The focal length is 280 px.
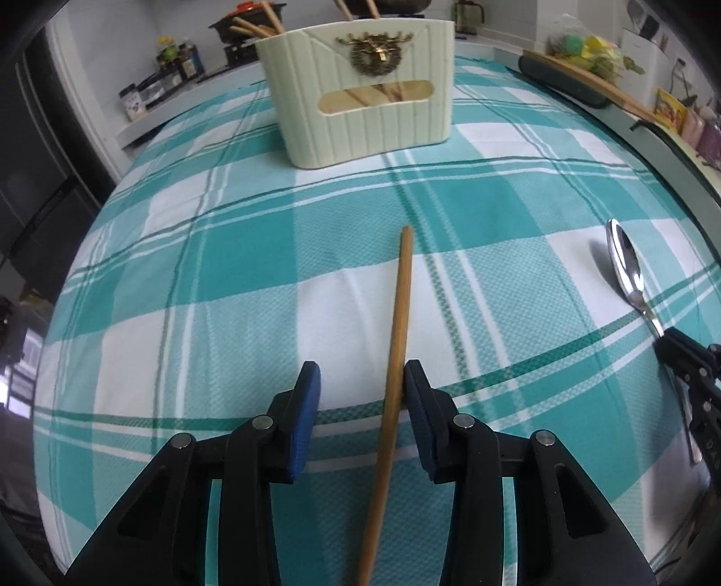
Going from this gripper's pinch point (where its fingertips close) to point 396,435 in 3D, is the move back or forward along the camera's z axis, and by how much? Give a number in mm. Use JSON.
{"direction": "back", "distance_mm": 23}

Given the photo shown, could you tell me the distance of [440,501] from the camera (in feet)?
0.295

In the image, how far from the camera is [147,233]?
0.696 ft

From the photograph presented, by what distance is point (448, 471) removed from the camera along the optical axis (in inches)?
2.52

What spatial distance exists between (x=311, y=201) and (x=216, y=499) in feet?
0.653

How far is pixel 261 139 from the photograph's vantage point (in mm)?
274

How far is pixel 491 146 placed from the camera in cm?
22.0

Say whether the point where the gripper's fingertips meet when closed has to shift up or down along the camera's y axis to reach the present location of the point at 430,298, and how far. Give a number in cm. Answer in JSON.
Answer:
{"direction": "up", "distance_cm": 3.5}

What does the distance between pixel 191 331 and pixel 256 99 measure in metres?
0.464

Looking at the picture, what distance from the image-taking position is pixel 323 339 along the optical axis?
13.7cm

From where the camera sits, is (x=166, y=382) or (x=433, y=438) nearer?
(x=433, y=438)

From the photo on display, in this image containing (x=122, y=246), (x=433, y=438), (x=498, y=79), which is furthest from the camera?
(x=498, y=79)

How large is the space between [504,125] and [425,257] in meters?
0.239

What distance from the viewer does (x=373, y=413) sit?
4.51 inches

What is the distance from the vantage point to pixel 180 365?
136mm

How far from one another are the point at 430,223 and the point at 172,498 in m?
0.183

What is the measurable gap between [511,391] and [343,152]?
21.2 centimetres

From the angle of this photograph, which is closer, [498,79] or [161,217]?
[161,217]

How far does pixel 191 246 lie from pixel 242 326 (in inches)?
3.84

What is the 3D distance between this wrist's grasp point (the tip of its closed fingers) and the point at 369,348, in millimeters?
12

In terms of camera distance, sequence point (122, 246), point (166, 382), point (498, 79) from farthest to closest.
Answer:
point (498, 79)
point (122, 246)
point (166, 382)

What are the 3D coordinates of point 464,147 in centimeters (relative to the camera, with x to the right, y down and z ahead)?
(10.1, -14.3, 22.1)

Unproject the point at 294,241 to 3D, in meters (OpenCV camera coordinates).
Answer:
(-0.041, -0.037, 0.176)

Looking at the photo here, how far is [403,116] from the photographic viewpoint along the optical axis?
19.5cm

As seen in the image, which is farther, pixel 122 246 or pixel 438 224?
pixel 122 246

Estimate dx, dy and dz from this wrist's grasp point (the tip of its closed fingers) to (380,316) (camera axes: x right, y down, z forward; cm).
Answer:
(1.1, -2.6, 0.9)

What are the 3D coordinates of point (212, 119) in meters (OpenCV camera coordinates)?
(-0.262, -0.322, 0.374)
